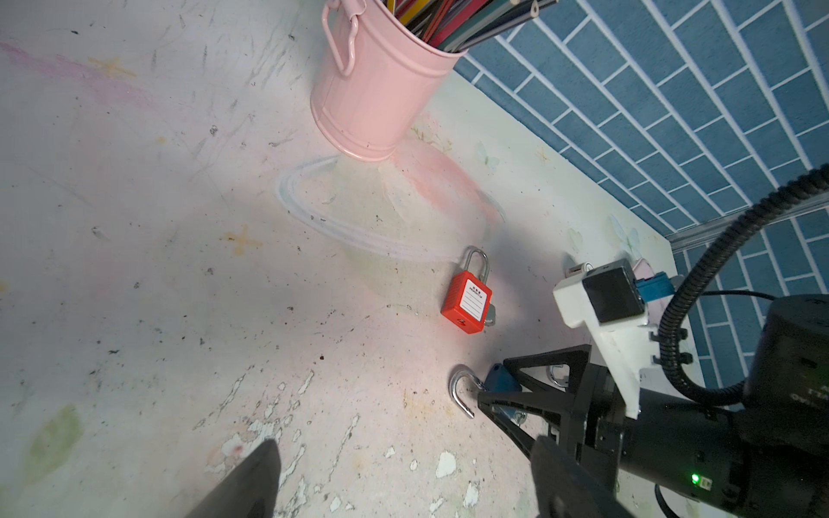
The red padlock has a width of 44 mm.
